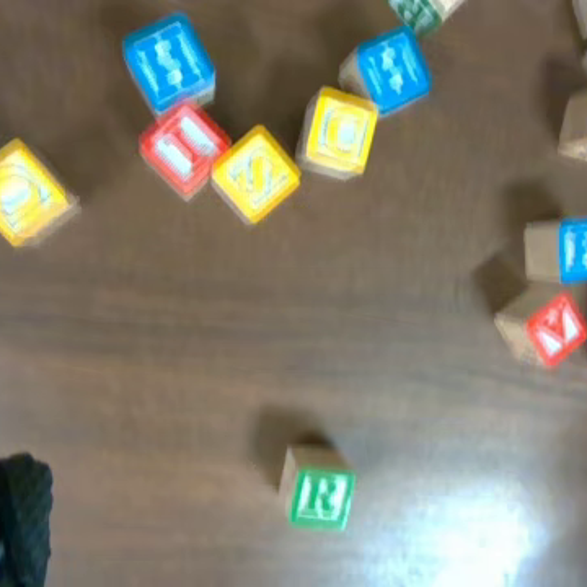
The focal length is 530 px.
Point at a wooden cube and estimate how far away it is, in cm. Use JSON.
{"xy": [317, 486], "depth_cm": 26.5}
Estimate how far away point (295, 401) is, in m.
0.292
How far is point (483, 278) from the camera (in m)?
0.309
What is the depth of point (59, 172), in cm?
25.5
